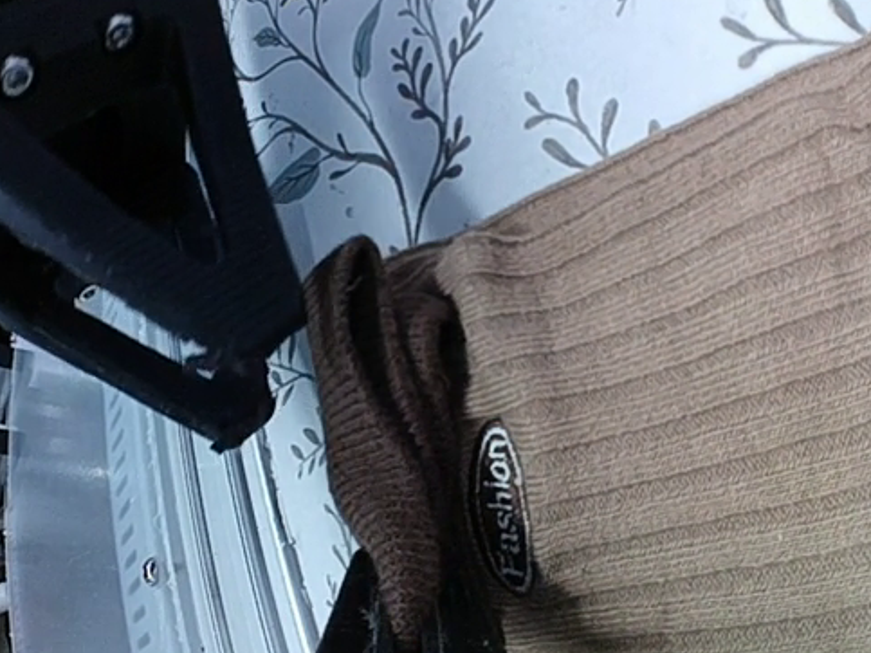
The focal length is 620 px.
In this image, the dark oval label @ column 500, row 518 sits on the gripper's right.
